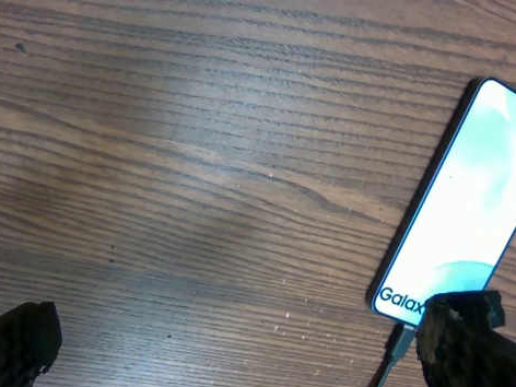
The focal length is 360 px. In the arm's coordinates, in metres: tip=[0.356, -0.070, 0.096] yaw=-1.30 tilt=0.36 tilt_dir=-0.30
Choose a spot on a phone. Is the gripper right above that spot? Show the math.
Phone: at (504, 136)
Where the gripper would land: (183, 229)
Offset right in the picture ~ 0.196 m
Offset up in the picture ~ 0.053 m
Picture right, in the arm's axes = (cos(yaw), sin(yaw)) = (cos(-1.30), sin(-1.30)) = (0.267, -0.964)
Picture up, in the arm's axes = (-sin(yaw), cos(yaw)) = (0.964, 0.267)
Move = offset right * picture right + offset up * picture up = 0.196 * (0.267, -0.964) + 0.053 * (0.964, 0.267) = (0.103, -0.175) m
Goal = tip + move = (0.356, -0.070) + (0.103, -0.175) = (0.459, -0.245) m
Length of the move = sqrt(0.103**2 + (-0.175)**2) = 0.203 m
Lined up (within 0.02 m)? 0.203 >= 0.02, so no
